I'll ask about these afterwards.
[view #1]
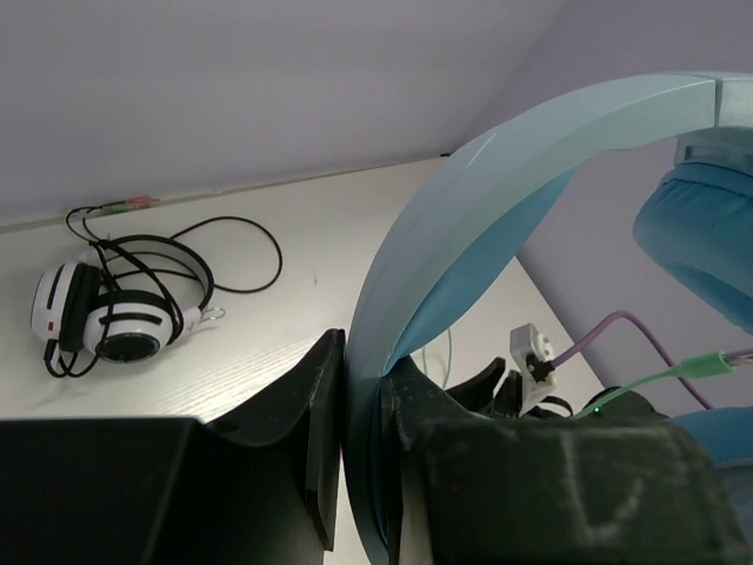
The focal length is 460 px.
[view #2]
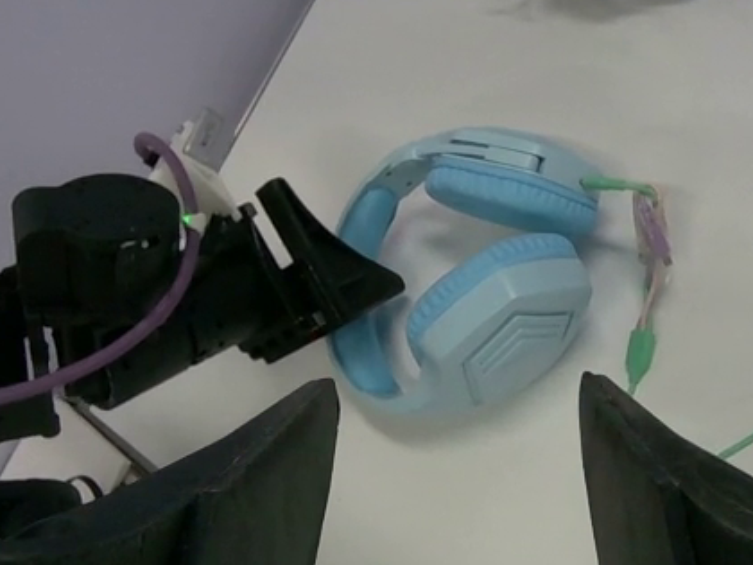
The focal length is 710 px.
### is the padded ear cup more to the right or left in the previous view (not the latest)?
left

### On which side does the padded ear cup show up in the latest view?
right

